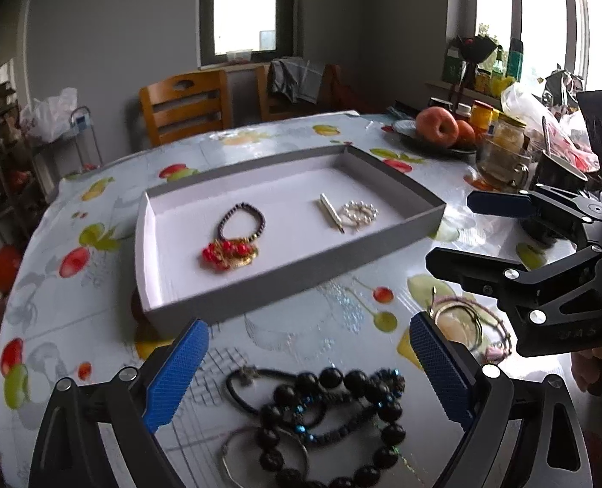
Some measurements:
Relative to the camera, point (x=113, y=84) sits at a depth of 81.3cm.
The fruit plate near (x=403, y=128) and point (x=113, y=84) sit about 124.0cm from each other.
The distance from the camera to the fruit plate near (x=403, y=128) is 51.6cm.
